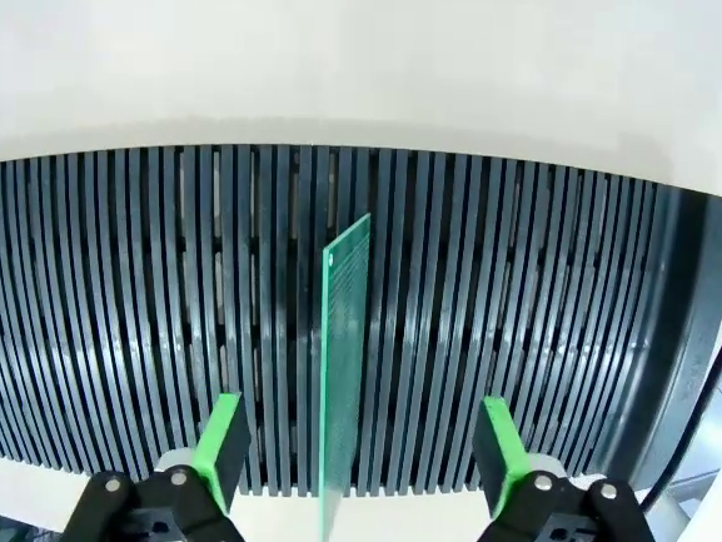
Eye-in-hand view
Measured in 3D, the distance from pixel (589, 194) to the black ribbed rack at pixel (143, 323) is 0.21 m.
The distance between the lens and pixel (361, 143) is 0.20 m.
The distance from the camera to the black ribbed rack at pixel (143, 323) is 0.19 m.
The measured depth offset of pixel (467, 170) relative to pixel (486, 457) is 0.06 m.
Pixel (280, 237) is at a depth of 0.18 m.
